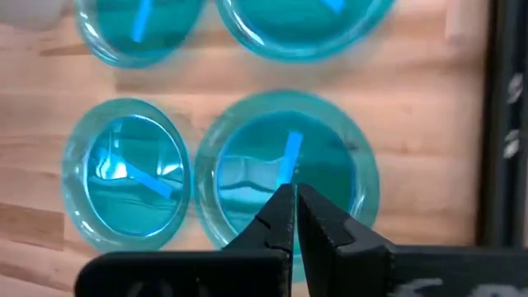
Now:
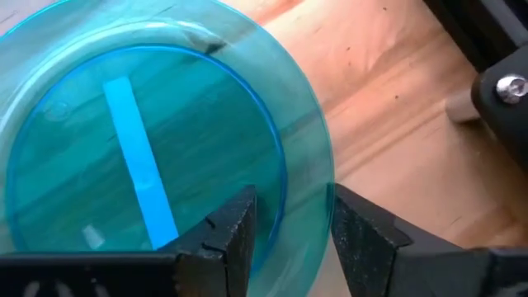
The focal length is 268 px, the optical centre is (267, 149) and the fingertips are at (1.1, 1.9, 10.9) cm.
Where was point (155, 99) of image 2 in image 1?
[307, 154]
